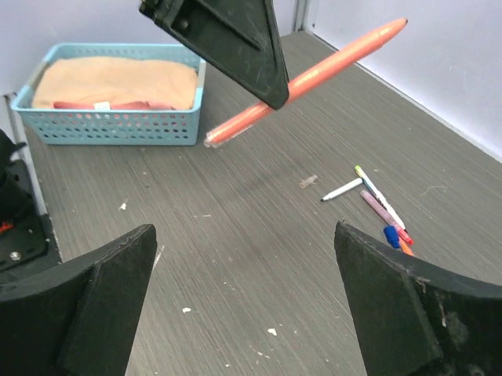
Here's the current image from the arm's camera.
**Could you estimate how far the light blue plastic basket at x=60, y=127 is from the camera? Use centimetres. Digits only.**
50.3

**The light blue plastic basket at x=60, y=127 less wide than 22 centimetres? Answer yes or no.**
No

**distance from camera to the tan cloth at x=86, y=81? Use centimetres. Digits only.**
52.7

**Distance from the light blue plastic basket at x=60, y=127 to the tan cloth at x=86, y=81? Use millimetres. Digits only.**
92

